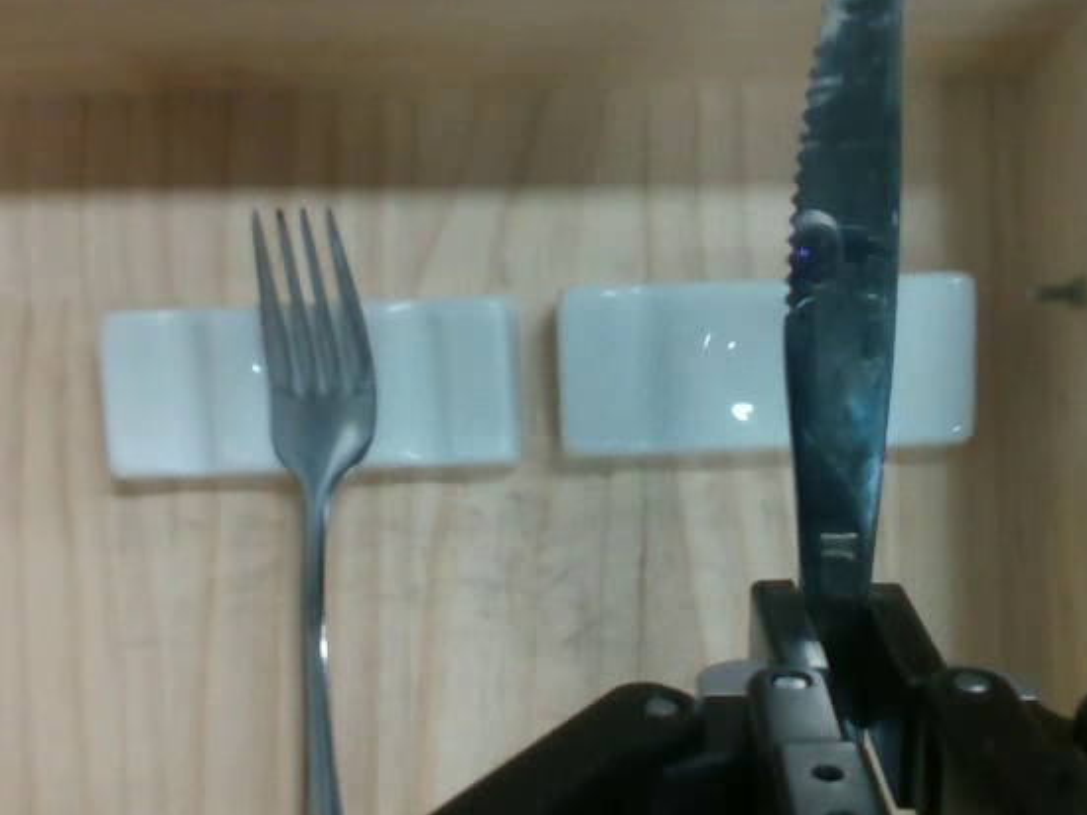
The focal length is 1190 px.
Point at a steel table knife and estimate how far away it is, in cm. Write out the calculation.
Position in the image: (847, 340)
Edges: (788, 294), (896, 300)
Apparent size = √((896 − 788)² + (300 − 294)²) = 108 px
True size ≈ 1.6 cm
Depth = focal length × true size / apparent size = 1190 × 1.6 / 108 = 17.6 cm
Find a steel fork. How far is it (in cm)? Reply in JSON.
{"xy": [318, 458], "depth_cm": 30.6}
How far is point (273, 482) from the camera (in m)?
0.32
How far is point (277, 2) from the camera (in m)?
0.29
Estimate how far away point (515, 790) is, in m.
0.12
